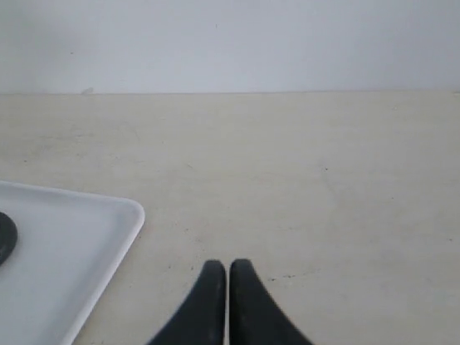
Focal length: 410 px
Which ways, and how much each, should the gripper shift so its fingertips land on the tray near [30, 308]? (Unit: m) Count right and down and forward as positive.
=> (-0.157, 0.137, 0.169)
